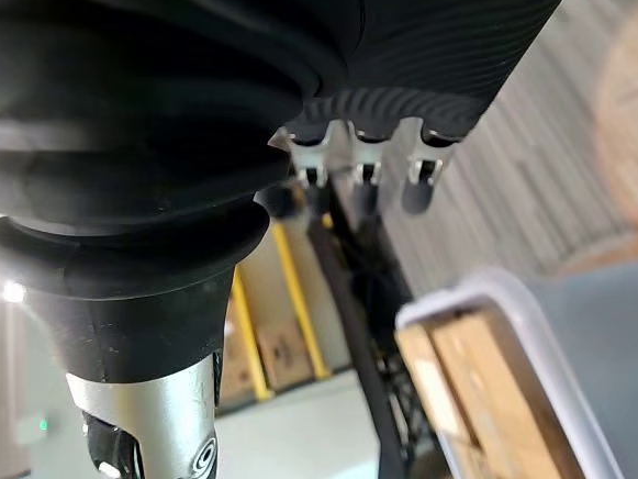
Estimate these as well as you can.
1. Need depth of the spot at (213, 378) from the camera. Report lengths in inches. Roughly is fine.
4
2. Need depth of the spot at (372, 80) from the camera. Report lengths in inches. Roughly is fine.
3
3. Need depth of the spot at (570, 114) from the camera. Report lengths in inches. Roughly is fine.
28
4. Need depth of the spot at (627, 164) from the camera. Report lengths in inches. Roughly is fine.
25
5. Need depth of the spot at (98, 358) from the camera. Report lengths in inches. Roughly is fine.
3
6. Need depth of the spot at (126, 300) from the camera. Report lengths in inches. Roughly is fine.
3
